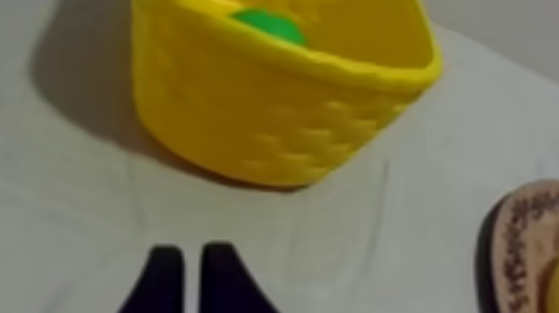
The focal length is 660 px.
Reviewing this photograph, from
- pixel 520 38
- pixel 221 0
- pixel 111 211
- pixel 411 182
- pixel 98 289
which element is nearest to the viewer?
pixel 98 289

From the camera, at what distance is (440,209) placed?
485 mm

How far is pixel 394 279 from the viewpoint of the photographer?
411mm

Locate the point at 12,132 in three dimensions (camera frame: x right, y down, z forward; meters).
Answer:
(-0.154, -0.013, 0.362)

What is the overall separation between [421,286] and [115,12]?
0.299m

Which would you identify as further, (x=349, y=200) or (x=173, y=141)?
(x=349, y=200)

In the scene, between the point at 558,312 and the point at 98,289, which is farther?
the point at 558,312

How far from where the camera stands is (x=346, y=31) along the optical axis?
20.34 inches

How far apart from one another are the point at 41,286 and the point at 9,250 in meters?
0.026

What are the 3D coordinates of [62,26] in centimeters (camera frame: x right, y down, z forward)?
(-15.5, -9.4, 45.2)

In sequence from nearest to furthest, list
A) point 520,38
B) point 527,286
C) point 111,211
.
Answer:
point 111,211 < point 527,286 < point 520,38

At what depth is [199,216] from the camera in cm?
38.1

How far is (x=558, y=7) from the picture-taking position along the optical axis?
71.0 centimetres

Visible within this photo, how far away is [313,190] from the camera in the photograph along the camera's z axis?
442 millimetres

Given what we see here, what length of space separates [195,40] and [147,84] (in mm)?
59

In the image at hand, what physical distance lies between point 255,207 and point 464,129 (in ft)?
0.868

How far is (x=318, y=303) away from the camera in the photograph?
37.1 cm

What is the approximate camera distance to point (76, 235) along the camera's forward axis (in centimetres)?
33.3

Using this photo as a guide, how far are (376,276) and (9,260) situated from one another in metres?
0.221

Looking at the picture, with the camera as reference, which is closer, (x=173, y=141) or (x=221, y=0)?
(x=173, y=141)

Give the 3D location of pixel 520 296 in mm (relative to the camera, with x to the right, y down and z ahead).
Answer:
(170, 97, 433)

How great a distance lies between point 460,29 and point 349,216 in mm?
387

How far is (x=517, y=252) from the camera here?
0.467m
